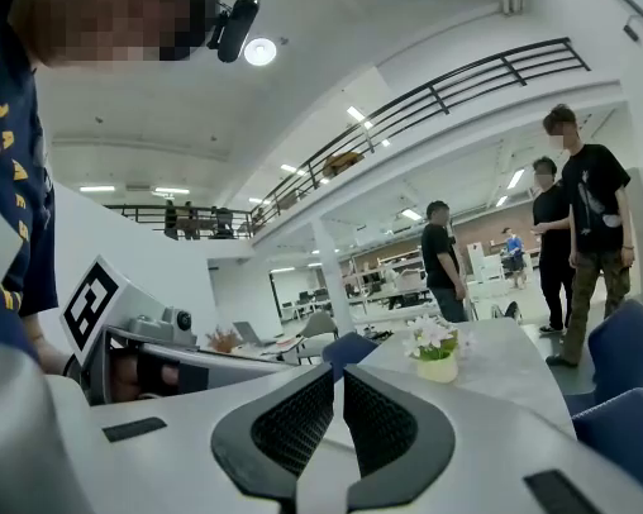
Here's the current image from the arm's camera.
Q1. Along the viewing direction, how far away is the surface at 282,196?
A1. Roughly 4.54 metres.

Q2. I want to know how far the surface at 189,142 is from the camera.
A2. About 3.88 metres.

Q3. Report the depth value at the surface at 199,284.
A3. Somewhere near 2.57 metres.

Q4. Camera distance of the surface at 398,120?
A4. About 2.53 metres from the camera.

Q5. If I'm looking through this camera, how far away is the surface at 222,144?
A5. The camera is 4.31 metres from the surface at 222,144.

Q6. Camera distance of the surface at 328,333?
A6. I'd estimate 2.19 metres.

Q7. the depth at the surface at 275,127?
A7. About 3.94 metres from the camera.

